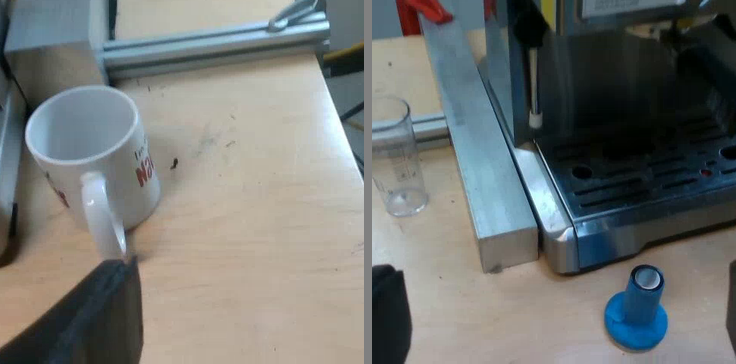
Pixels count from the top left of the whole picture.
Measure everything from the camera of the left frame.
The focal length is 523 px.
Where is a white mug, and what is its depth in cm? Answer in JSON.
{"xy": [95, 162], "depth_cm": 36.7}
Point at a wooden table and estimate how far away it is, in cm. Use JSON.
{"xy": [250, 209], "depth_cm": 44.4}
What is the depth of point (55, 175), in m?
0.376
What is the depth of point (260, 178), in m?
0.467
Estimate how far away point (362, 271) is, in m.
0.400
